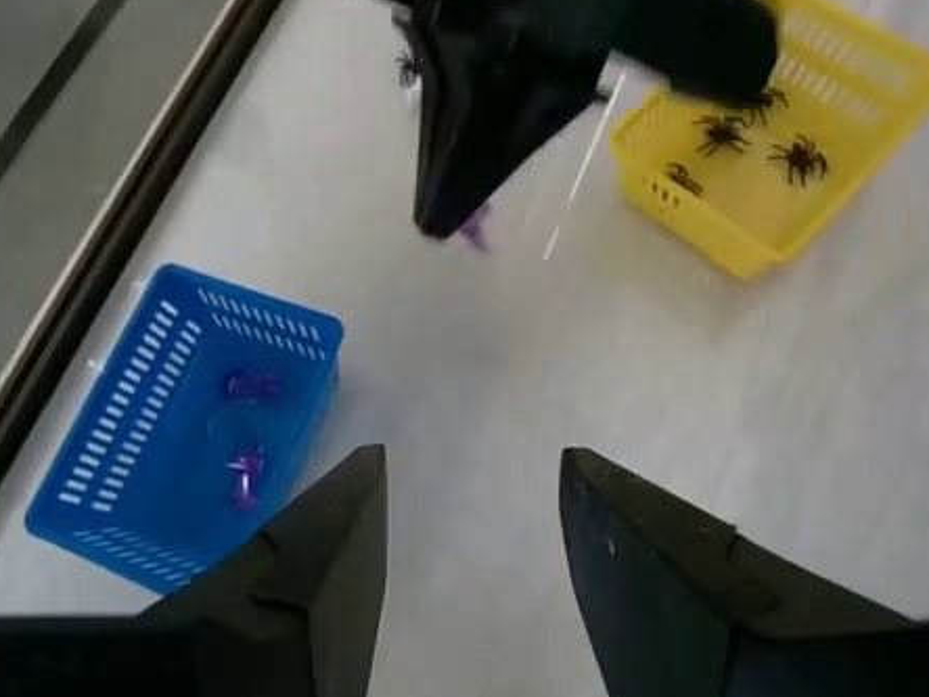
Q: Is the claim 'the yellow basket located at (860,80) is not on the right side of the photo' correct?
Options: no | yes
A: no
Q: Would it be wrong to say the gripper is to the right of the black toy spider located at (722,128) in the wrist camera image?
Options: no | yes
A: yes
Q: Placing a thin print of this photo face up on a lightbox and looking down, which side would the black toy spider appear on: left or right?
Options: right | left
A: right
